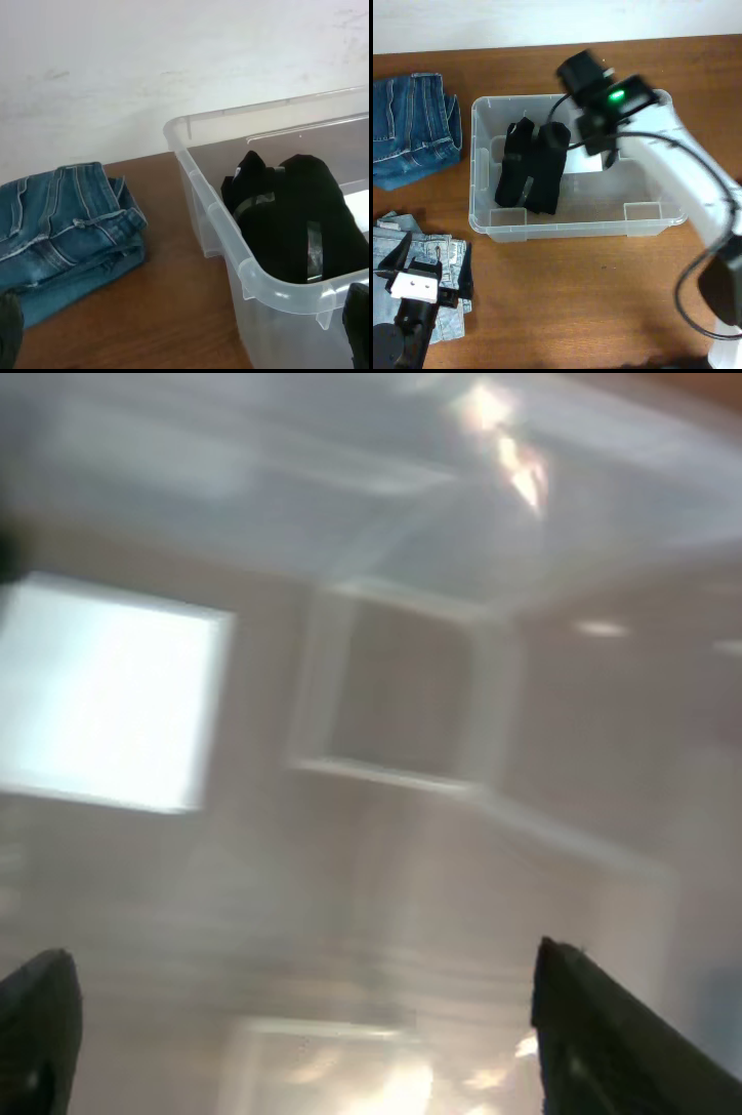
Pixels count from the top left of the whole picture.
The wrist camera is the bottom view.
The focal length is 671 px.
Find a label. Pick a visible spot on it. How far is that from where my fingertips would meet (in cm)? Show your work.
Where the fingertips would meet: pixel (277, 987), depth ≈ 9.5 cm
Label: pixel (89, 693), depth ≈ 24.2 cm
Forward = object depth - fingertip depth = 24.2 - 9.5 = 14.7 cm
Right of the fingertips ≈ -6.8 cm
Down from the fingertips ≈ -5.2 cm
Straight-line distance = sqrt(forward^2 + right^2 + down^2) = sqrt(14.7^2 + (-6.8)^2 + (-5.2)^2) = 17.0 cm
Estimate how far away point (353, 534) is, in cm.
26.5
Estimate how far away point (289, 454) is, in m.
0.258
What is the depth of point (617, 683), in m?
0.304
